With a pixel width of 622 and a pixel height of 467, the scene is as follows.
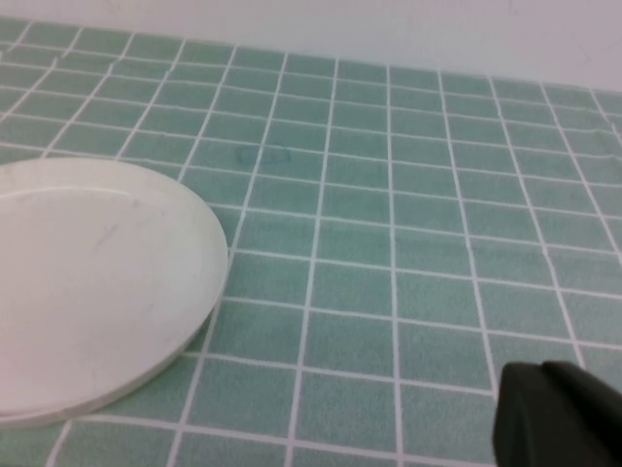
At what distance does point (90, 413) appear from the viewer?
0.871 feet

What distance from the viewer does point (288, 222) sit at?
0.381m

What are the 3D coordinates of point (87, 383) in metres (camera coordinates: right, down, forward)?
(-0.100, 0.067, 0.275)

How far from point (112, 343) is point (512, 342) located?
210 millimetres

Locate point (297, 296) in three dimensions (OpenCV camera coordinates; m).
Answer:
(-0.003, 0.032, 0.332)

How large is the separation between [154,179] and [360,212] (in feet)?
0.447

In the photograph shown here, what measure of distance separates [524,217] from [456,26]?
0.222 metres

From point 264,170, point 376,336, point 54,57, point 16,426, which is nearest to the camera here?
point 16,426

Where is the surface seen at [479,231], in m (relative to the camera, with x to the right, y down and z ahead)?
(0.116, -0.006, 0.390)

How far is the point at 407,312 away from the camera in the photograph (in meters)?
0.329

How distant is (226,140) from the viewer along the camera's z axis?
17.64 inches

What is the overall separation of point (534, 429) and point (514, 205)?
1.145 feet

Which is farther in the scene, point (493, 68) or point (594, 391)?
point (493, 68)

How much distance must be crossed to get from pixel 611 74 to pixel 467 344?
0.371 m

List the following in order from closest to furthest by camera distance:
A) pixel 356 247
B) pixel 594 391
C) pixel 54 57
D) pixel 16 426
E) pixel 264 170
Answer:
pixel 594 391 < pixel 16 426 < pixel 356 247 < pixel 264 170 < pixel 54 57

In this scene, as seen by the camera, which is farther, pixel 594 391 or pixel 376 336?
pixel 376 336

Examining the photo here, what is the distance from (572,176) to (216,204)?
0.268 m

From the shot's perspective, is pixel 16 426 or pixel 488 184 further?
pixel 488 184

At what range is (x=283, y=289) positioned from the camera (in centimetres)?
33.5

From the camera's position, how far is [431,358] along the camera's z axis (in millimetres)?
306

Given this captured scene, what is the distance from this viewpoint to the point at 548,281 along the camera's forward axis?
358 millimetres

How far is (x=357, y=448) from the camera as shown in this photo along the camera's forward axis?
0.869 feet

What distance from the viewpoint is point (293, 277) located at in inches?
13.47
